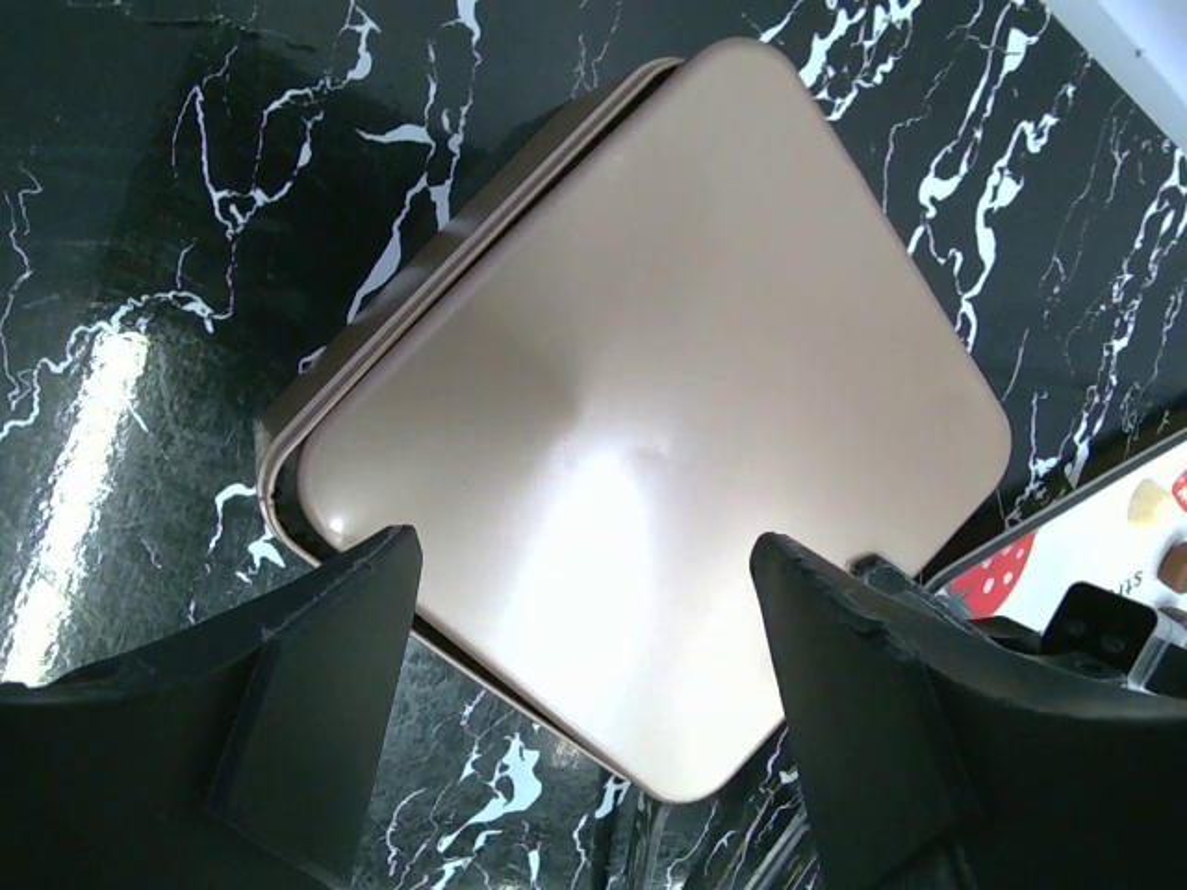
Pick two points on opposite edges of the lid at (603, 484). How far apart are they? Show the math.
Actual size ≈ 19.0 cm
Edge pixels: (439, 653), (877, 204)
Size in the image = √((877 - 439)² + (653 - 204)²) = 627 px
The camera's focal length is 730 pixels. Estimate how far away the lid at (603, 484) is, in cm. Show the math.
Depth = focal length × actual size / size in the image = 730 × 19.0 / 627 = 22.1 cm
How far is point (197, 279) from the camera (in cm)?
21.7
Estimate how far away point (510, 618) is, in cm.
20.7
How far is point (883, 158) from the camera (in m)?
0.32
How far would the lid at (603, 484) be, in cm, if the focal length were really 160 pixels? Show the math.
Depth = focal length × actual size / size in the image = 160 × 19.0 / 627 = 4.8 cm
